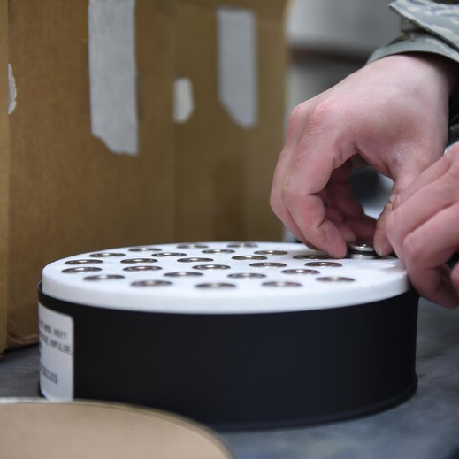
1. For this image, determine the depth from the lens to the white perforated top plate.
About 50.1 cm from the camera.
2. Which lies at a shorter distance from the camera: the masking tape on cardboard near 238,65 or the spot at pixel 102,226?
The spot at pixel 102,226, by the look of it.
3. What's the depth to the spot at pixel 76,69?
Roughly 63.7 cm from the viewpoint.
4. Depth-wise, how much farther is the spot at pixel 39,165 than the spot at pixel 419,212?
The spot at pixel 39,165 is 9.0 cm farther back.
